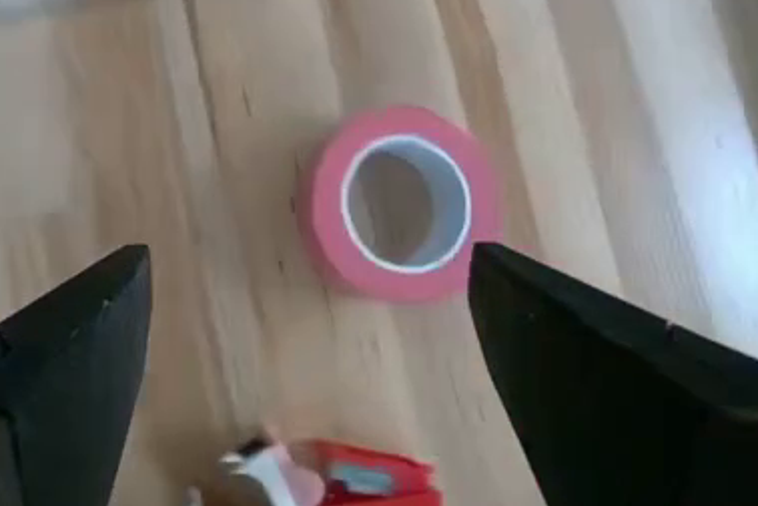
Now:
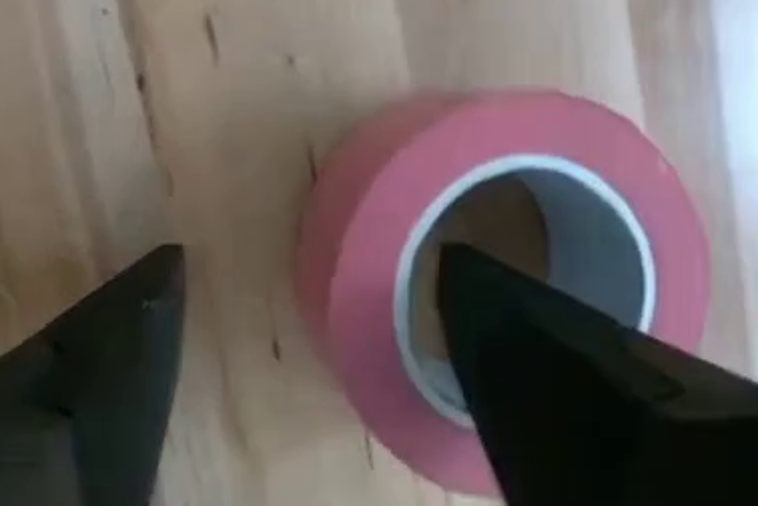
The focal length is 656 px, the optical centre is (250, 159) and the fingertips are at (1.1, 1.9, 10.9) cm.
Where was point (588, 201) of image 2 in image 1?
[434, 161]
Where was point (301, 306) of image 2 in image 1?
[297, 236]
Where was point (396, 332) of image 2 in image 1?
[345, 223]
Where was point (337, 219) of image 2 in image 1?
[309, 180]
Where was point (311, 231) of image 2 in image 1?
[298, 199]
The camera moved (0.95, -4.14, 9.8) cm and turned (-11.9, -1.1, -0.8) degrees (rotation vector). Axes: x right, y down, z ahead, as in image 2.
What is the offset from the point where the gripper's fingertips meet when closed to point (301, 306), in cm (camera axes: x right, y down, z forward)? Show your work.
Match in image 1: (297, 236)
Lens distortion: small
Without the rotation = (297, 236) rotated by (11.9, 1.1, 0.8) degrees = (309, 100)
Shift in y = 100 − 306 = -206 px
Pixels from centre = 100 − 159 = -59 px
Depth = (focal length × move down − pixels from centre × move ahead) / shift = (656 × (-4.14) − (-59) × 9.8) / (-206) = (-2715.84 − (-578.2)) / (-206) = -2137.64 / (-206) = 10.4 cm
Right of the camera = (x − centre x) × depth / focal length = (301 − 250) × 10.4 / 656 = 0.8 cm
Down from the camera = (y − centre y) × depth / focal length = (306 − 159) × 10.4 / 656 = 2.3 cm
From the fingertips = (right, down, depth) − fingertips = (0.8, 2.3, 10.4) − (1.1, 1.9, 10.9) = (-0.3, 0.4, -0.5) cm
Between the fingers? yes
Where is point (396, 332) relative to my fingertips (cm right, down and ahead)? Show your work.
Match in image 1: (345, 223)
Lens distortion: small
Without the rotation = (345, 223) rotated by (11.9, 1.1, 0.8) degrees = (358, 88)
Shift in y = 88 − 332 = -244 px
Pixels from centre = 88 − 159 = -71 px
Depth = (focal length × move down − pixels from centre × move ahead) / shift = (656 × (-4.14) − (-71) × 9.8) / (-244) = (-2715.84 − (-695.8)) / (-244) = -2020.04 / (-244) = 8.3 cm
Right of the camera = (x − centre x) × depth / focal length = (396 − 250) × 8.3 / 656 = 1.8 cm
Down from the camera = (y − centre y) × depth / focal length = (332 − 159) × 8.3 / 656 = 2.2 cm
From the fingertips = (right, down, depth) − fingertips = (1.8, 2.2, 8.3) − (1.1, 1.9, 10.9) = (0.7, 0.3, -2.6) cm
Between the fingers? maybe
